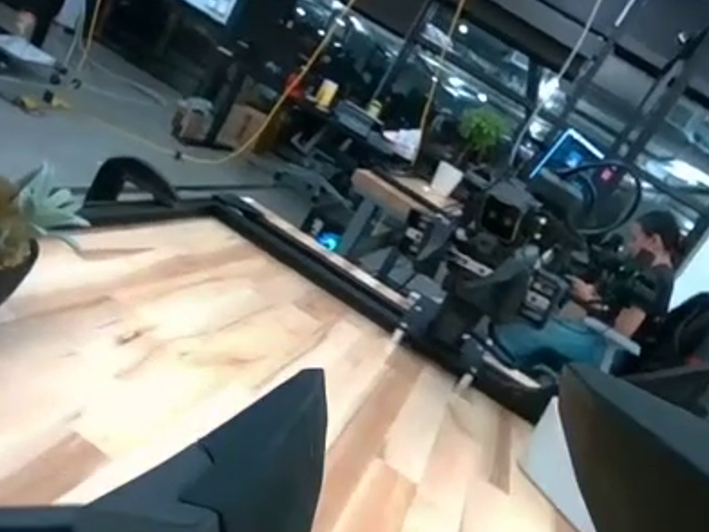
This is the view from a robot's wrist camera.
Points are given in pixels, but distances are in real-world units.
- Any idea how far the spot at (534,6) is from the spot at (406,192)? Use a full sentence.
- Measured point to point, the spot at (534,6) and the spot at (406,192) are 2.91 m apart.
- Need the closer of the spot at (534,6) and the spot at (406,192) to the camera. Use a full sentence.
- In the comparison between the spot at (534,6) and the spot at (406,192), the closer to the camera is the spot at (406,192).
- Find the depth of the spot at (9,393). Tell me briefly.
- The camera depth at the spot at (9,393) is 0.35 m.
